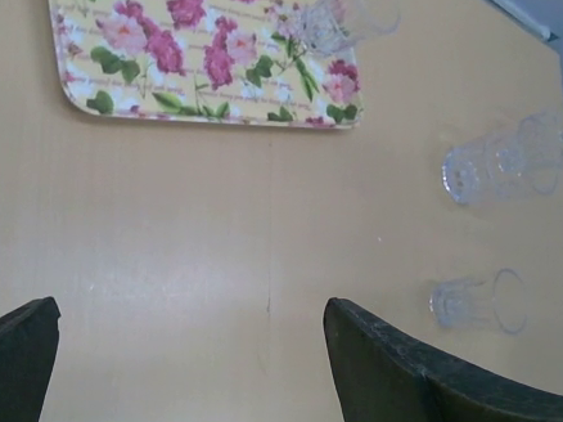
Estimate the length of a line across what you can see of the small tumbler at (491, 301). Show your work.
Real span ≈ 9.4 cm
Edge pixels: (429, 301), (525, 301)
Span in pixels = 525 - 429 = 96 px
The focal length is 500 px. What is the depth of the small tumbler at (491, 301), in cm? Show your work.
Distance = focal length · real span / span in pixels = 500 · 9.4 / 96 = 49.0 cm
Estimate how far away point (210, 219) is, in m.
0.389
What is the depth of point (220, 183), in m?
0.399
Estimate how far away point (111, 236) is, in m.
0.343
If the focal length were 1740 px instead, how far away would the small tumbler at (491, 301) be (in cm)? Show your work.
Distance = focal length · real span / span in pixels = 1740 · 9.4 / 96 = 170.4 cm
